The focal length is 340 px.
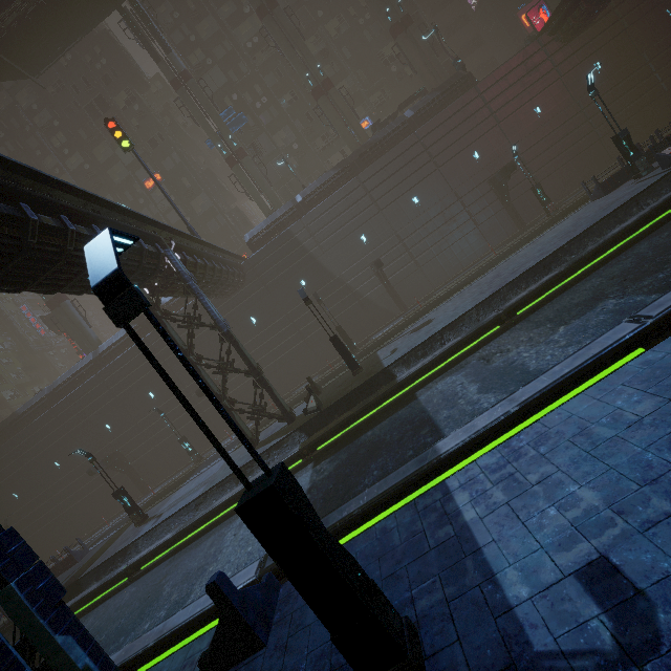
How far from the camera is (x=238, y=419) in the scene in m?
18.4

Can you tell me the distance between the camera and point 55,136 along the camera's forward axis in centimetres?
3944

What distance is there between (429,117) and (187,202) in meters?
28.9

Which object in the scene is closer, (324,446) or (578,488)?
(578,488)

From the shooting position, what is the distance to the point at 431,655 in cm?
349

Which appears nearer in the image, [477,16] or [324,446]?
[324,446]

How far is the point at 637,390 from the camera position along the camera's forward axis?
486 cm

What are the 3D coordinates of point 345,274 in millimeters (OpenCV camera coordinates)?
(884, -5444, 29781)

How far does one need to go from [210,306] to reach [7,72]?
35743mm

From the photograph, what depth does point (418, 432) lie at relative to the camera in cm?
1048

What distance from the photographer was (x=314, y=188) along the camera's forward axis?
29.8m

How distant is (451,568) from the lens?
4234 mm

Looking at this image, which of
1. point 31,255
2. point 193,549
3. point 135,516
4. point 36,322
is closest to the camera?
point 31,255

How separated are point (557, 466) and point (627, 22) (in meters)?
40.4

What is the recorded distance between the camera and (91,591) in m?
15.3

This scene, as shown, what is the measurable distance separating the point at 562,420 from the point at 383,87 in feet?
150

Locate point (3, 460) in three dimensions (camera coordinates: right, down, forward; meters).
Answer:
(-32.58, 12.30, 32.94)

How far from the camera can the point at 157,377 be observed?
104ft

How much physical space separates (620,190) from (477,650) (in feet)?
72.2

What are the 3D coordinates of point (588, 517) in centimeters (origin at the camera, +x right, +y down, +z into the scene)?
(281, 202, 372)

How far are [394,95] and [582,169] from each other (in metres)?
22.0

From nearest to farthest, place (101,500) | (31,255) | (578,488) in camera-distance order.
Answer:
(578,488)
(31,255)
(101,500)

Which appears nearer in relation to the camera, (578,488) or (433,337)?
(578,488)
